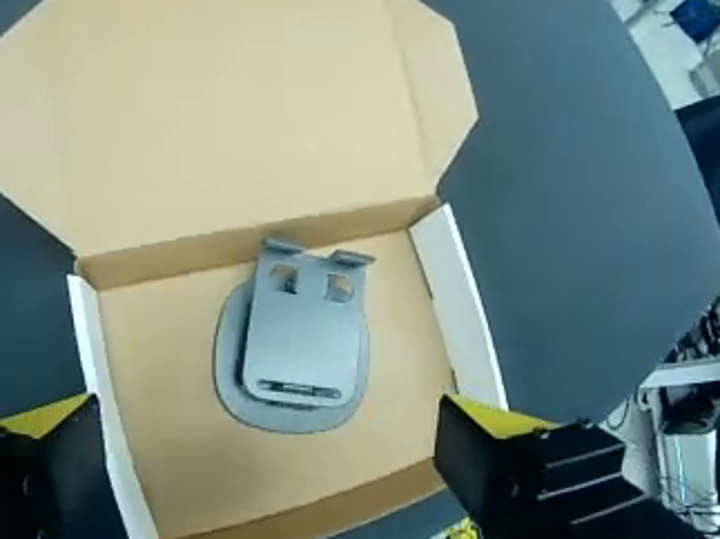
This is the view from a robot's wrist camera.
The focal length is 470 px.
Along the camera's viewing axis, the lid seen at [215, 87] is 21cm out.
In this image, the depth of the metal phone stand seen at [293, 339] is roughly 24cm.
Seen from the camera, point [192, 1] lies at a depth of 20cm.
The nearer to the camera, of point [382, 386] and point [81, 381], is point [81, 381].
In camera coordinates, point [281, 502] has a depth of 23cm.
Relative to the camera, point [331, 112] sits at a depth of 24cm.
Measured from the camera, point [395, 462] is 26cm away.
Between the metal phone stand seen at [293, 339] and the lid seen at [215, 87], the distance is 13cm.
